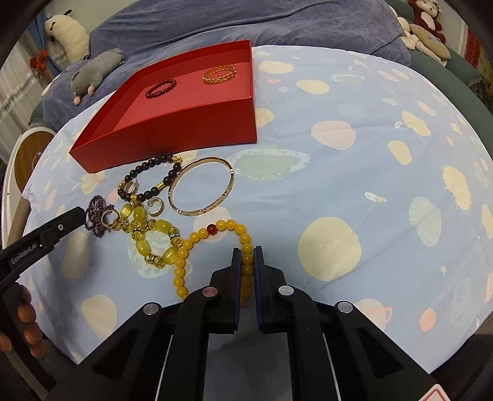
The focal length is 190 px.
the move from the red box near (134,127) to the jewelry near (192,213) in camera left/right, up/down, forward/back?

Right 6.3 cm, down 8.0 cm and forward 0.3 cm.

Robot gripper fingers open to 10 cm: is the jewelry too wide to fit between them? Answer yes or no.

No.

